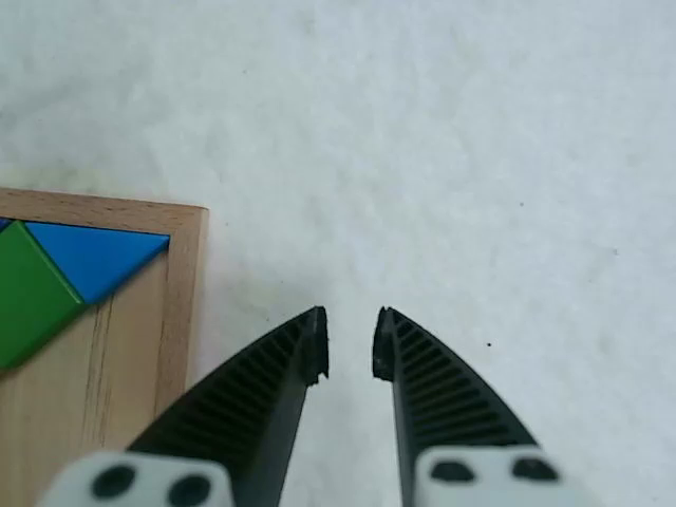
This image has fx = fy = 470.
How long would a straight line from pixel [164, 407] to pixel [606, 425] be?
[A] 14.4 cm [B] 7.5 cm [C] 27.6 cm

A

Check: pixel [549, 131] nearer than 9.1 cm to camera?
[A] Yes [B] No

B

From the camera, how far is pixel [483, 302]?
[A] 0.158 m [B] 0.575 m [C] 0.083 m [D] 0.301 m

A

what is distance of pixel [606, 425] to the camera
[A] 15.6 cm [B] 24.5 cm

A

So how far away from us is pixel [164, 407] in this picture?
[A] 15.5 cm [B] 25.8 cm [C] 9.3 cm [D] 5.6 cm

A

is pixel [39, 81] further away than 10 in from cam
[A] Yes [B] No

B

